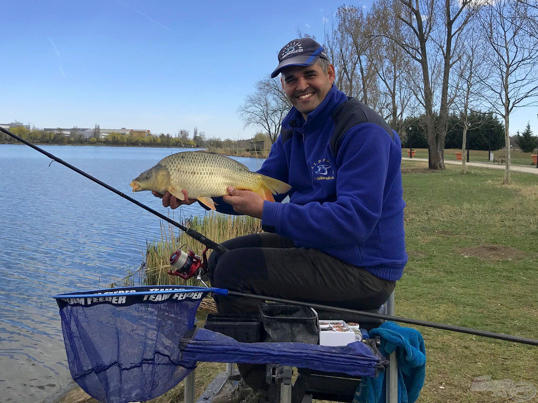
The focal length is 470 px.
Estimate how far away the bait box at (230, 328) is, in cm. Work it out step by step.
Endpoints: (204, 326), (262, 330)
Physical size ≈ 22.1 cm
Apparent size = sqrt((262 - 204)^2 + (330 - 326)^2) = 58 px
Depth = focal length * physical size / apparent size = 470 * 22.1 / 58 = 179.1 cm
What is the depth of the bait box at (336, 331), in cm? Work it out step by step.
Endpoints: (319, 333), (354, 333)
Physical size ≈ 12.7 cm
Apparent size = 354 - 319 = 35 px
Depth = focal length * physical size / apparent size = 470 * 12.7 / 35 = 170.5 cm
